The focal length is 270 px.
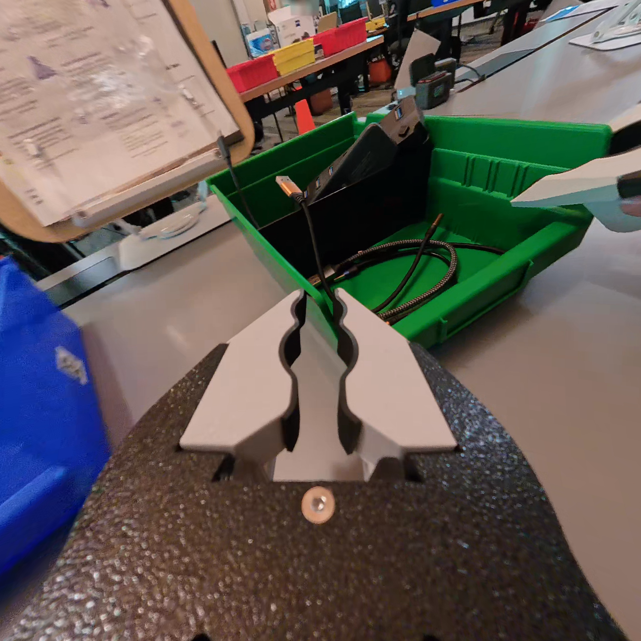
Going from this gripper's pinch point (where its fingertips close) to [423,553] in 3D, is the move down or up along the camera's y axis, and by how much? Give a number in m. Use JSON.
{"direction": "down", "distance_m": 0.053}

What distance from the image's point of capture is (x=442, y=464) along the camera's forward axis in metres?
0.061

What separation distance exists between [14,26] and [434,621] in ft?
1.888

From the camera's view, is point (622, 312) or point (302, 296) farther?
point (622, 312)

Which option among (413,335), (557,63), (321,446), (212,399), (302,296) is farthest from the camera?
(557,63)

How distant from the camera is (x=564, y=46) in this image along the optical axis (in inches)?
28.20

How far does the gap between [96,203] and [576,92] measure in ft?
2.632

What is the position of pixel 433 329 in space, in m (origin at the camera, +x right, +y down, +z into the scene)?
(0.070, 0.005, 0.165)

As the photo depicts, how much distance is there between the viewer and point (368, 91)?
4.555 m

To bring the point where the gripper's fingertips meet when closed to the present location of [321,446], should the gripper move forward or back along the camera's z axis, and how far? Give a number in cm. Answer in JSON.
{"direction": "forward", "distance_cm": 2.8}

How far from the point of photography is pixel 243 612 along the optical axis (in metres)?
0.038

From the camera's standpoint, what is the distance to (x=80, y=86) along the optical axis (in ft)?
1.071

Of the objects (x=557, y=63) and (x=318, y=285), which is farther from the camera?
(x=557, y=63)

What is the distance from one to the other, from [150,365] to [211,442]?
10.31 inches

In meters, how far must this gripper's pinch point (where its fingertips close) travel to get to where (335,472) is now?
0.111

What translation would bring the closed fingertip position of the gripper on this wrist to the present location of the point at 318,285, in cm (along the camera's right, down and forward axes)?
(-0.2, -2.3, 13.5)

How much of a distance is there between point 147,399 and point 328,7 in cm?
757.6

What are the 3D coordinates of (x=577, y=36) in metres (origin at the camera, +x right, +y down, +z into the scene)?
(0.709, -0.784, 0.743)

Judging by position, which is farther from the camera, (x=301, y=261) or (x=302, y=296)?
(x=301, y=261)

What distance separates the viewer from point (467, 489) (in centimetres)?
5.6

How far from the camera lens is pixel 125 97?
1.128 feet

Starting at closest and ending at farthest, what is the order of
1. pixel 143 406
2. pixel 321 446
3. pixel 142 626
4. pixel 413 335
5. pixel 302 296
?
pixel 142 626, pixel 302 296, pixel 413 335, pixel 321 446, pixel 143 406

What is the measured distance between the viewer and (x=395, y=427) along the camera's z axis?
0.223 feet

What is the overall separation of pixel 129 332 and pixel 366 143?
0.336 metres

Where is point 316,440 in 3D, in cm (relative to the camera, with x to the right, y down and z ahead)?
(-0.3, 8.2, 18.4)

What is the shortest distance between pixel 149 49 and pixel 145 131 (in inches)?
3.98

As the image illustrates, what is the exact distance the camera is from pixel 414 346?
9.5cm
